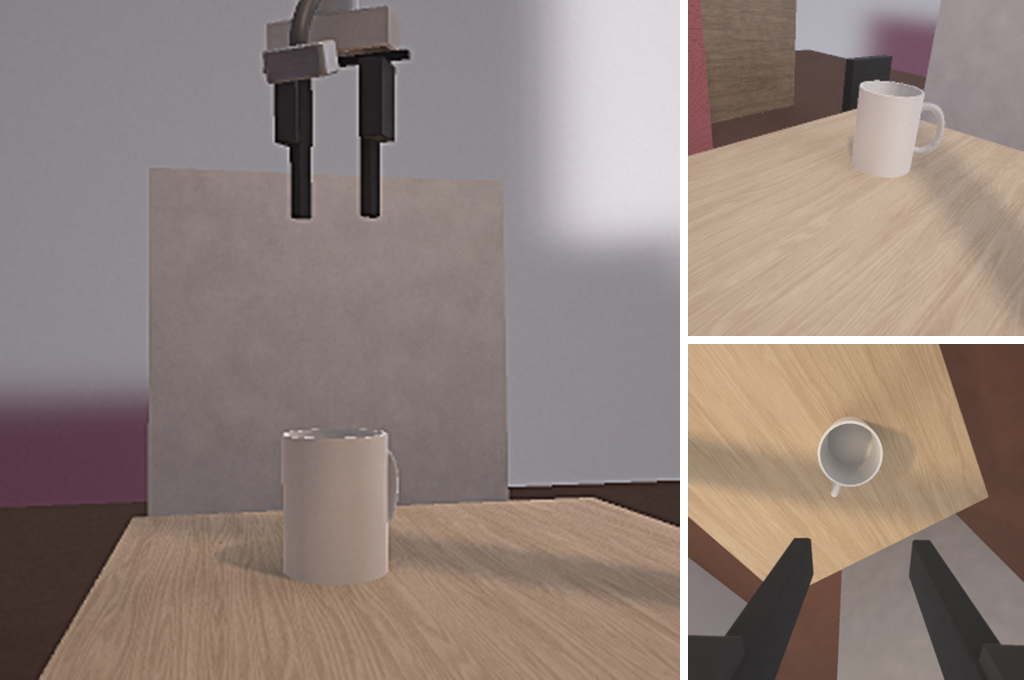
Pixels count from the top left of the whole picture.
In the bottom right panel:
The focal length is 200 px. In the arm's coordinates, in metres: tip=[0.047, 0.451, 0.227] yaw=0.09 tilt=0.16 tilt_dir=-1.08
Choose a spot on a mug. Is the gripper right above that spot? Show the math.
Mug: pixel (849, 453)
Where the gripper would land: (852, 452)
Error right in the image ≈ -0.006 m
Error up in the image ≈ 0.000 m
Image right, in the arm's axes = (cos(yaw), sin(yaw)) = (cos(0.09), sin(0.09)) = (0.996, 0.090)
Image up, in the arm's axes = (-sin(yaw), cos(yaw)) = (-0.090, 0.996)
Move = error right × image right + error up × image up = -0.006 × (0.996, 0.090) + 0.000 × (-0.090, 0.996) = (-0.006, -0.001) m
New position = tip + move = (0.047, 0.451) + (-0.006, -0.001) = (0.041, 0.450) m
Length of the move = √((-0.006)² + (-0.001)²) = 0.006 m
Lined up (within 0.02 m)? 0.006 < 0.02, so yes
